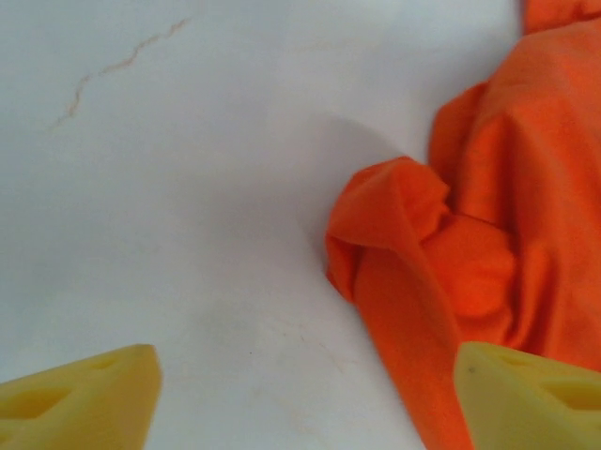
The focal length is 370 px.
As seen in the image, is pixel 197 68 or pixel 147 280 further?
pixel 197 68

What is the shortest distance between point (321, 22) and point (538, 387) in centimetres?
21.9

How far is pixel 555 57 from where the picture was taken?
0.192 metres

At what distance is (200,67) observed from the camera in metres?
0.198

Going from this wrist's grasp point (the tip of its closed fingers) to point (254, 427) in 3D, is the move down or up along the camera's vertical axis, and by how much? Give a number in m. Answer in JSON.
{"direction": "down", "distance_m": 0.053}

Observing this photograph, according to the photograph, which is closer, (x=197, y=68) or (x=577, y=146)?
(x=577, y=146)

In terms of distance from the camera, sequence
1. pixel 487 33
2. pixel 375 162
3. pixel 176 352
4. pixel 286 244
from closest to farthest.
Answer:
pixel 176 352 → pixel 286 244 → pixel 375 162 → pixel 487 33

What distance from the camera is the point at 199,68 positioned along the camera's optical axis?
0.648 ft

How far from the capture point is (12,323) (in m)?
0.150

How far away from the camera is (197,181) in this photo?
181 mm

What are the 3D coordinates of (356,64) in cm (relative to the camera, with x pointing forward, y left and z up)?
(21.9, -3.3, 9.5)

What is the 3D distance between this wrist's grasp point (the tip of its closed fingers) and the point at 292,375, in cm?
8.1

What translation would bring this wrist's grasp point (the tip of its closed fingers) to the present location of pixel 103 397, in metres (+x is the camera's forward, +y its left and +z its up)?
(-0.023, 0.040, 0.001)

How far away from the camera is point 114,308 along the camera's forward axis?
0.159 meters

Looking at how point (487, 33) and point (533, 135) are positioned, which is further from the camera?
point (487, 33)

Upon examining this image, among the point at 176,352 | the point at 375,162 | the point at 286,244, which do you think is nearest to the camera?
the point at 176,352

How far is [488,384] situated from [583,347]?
12.8cm

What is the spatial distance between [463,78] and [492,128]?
0.255 ft

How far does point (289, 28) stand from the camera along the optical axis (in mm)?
216

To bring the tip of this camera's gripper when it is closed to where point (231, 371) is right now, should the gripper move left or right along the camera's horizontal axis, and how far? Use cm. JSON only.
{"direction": "left", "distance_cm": 3.2}

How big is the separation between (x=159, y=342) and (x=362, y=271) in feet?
0.308

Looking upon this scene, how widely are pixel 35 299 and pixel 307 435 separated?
131 millimetres

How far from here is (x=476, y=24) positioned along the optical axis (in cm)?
24.7

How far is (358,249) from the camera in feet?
0.532

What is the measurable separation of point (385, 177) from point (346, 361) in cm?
8.8

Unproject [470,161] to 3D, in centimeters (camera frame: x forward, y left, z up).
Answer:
(17.6, -8.2, 3.0)

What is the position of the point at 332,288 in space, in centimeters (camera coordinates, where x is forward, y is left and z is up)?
(18.1, -1.6, -3.1)
